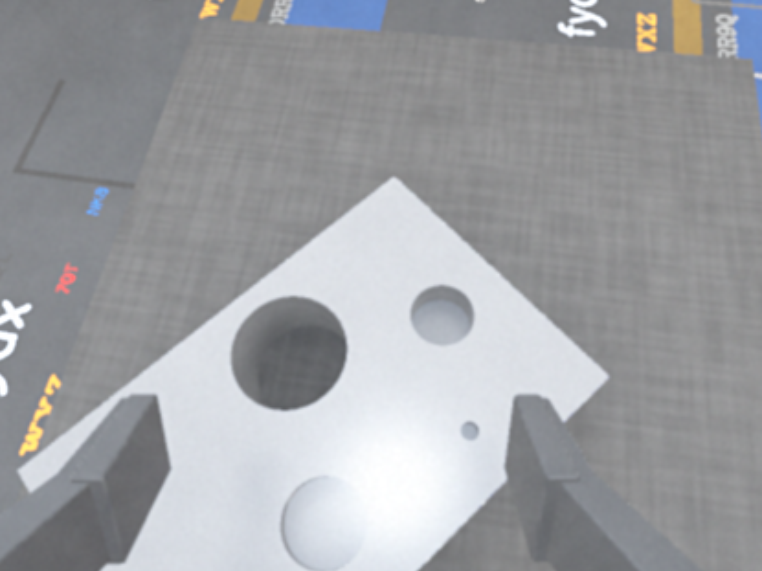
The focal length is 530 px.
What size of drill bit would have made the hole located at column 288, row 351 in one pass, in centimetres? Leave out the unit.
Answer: 4.6
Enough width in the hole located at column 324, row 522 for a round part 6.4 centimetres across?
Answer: No
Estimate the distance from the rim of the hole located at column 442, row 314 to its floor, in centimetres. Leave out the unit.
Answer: 1.8
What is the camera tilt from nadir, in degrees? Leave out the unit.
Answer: 22
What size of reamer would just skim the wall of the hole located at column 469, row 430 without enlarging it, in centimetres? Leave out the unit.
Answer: 0.7
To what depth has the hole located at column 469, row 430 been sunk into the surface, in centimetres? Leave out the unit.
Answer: 0.6
